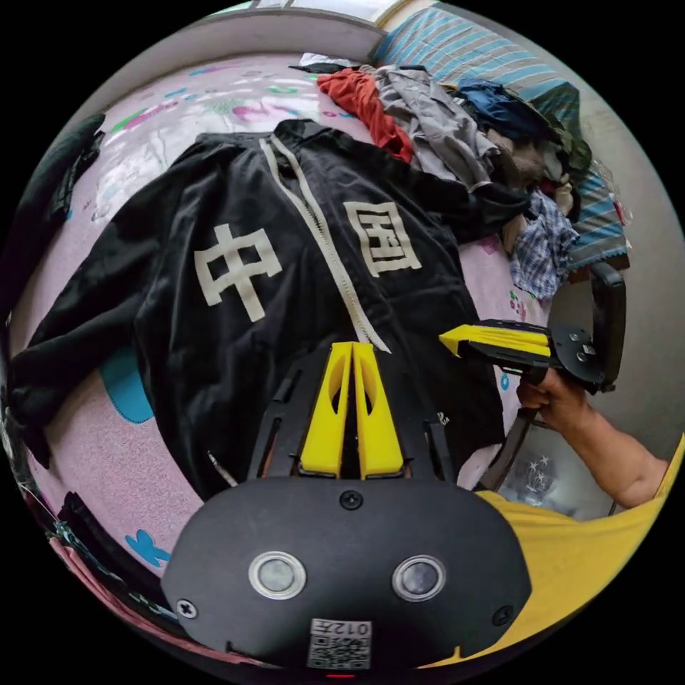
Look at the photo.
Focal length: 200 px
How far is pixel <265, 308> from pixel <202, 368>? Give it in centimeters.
9.4 cm
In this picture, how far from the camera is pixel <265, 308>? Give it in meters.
0.207 m
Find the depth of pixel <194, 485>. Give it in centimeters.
16.0 cm
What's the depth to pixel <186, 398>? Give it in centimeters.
16.6 cm
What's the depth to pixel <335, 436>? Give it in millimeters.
71 mm
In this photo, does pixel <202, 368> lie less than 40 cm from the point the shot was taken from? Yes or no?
yes
